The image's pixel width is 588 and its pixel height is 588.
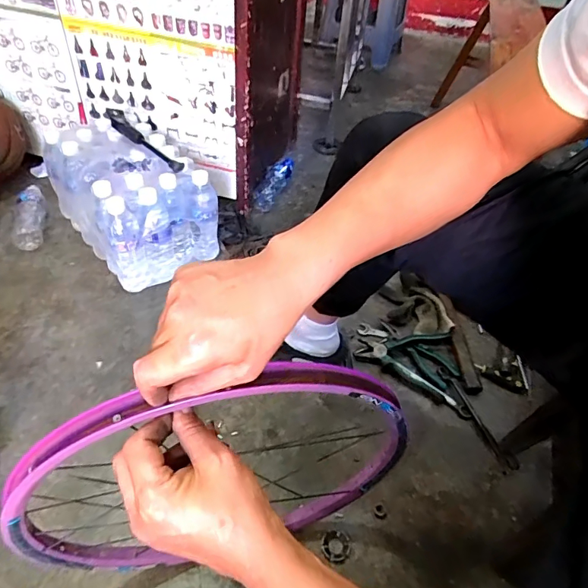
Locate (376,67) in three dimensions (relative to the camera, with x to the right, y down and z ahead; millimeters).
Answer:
(372, -1023, 2034)

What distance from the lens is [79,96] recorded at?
43.62 inches

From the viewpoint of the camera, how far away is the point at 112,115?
1.03m

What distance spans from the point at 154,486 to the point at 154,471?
0.035ft

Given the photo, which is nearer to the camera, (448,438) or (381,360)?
(448,438)

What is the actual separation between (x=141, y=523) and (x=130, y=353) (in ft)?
1.92

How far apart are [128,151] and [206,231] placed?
23.5 centimetres

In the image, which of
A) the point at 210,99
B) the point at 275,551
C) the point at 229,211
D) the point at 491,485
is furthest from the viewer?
the point at 229,211

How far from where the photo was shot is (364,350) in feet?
2.94

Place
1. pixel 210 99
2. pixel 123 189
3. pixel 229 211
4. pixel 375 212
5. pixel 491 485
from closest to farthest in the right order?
pixel 375 212 < pixel 491 485 < pixel 123 189 < pixel 210 99 < pixel 229 211

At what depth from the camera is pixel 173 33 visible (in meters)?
0.96

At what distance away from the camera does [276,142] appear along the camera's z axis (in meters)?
1.31

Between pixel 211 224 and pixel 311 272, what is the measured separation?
72.9 cm

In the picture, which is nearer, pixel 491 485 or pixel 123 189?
pixel 491 485

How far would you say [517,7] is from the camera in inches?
54.69

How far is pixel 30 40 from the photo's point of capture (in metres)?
1.04

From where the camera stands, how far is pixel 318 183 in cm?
135.4

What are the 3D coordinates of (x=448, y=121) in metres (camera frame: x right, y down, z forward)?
(0.128, -0.143, 0.374)

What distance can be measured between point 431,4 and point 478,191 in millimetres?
2393

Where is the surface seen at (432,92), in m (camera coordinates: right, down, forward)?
(0.588, -0.855, 1.911)

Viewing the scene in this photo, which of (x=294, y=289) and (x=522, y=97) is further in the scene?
(x=522, y=97)

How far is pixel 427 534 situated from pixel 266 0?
103.7 cm

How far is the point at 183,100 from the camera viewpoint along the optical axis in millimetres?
1053
